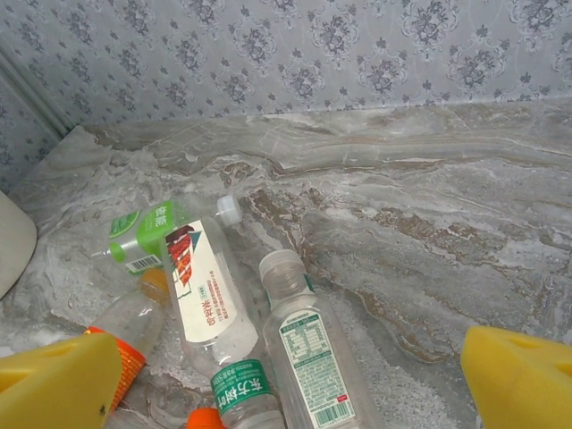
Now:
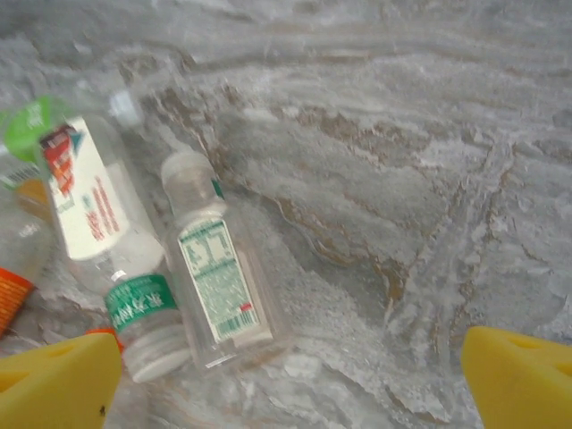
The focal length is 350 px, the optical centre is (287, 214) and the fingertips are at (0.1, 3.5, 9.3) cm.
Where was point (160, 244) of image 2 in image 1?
[256, 330]
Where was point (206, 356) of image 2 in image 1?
out of view
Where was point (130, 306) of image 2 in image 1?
[234, 388]
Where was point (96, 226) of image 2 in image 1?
[209, 313]
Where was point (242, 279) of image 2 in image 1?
[338, 370]
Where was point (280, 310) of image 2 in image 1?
[372, 404]
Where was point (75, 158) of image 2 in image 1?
[193, 253]
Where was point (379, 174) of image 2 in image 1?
[457, 272]
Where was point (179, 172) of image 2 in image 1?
[275, 267]
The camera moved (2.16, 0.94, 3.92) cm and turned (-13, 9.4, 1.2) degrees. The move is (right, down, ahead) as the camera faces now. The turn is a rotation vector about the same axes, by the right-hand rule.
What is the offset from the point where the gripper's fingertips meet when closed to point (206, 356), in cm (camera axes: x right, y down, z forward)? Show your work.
In image 1: out of view, so can't triangulate
Depth by eye ~ 18.9 cm
Right of the camera = (x - centre x) * depth / focal length = (206 - 287) * 18.9 / 350 = -4.4 cm
Down from the camera = (y - centre y) * depth / focal length = (356 - 214) * 18.9 / 350 = 7.7 cm
Offset = (right, down, depth) - fingertips = (-4.4, 7.7, 18.9) - (0.1, 3.5, 9.3) = (-4.5, 4.2, 9.6) cm
Between the fingers? no
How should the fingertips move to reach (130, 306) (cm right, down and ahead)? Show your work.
In image 1: (234, 388)
Lens distortion: small
Corrected for the turn = (234, 388) rotated by (13, -9.4, -1.2) degrees = (183, 303)
Shift in x = 183 - 130 = 53 px
Pixels from centre = 183 - 287 = -104 px
Depth = (focal length * move right - pixels from centre * move ahead) / shift = (350 * 2.16 - (-104) * 3.92) / 53 = (756 - (-407.68)) / 53 = 1163.68 / 53 = 22.0 cm
Right of the camera = (x - centre x) * depth / focal length = (130 - 287) * 22.0 / 350 = -9.9 cm
Down from the camera = (y - centre y) * depth / focal length = (306 - 214) * 22.0 / 350 = 5.8 cm
Offset = (right, down, depth) - fingertips = (-9.9, 5.8, 22.0) - (0.1, 3.5, 9.3) = (-10.0, 2.3, 12.7) cm
Between the fingers? no
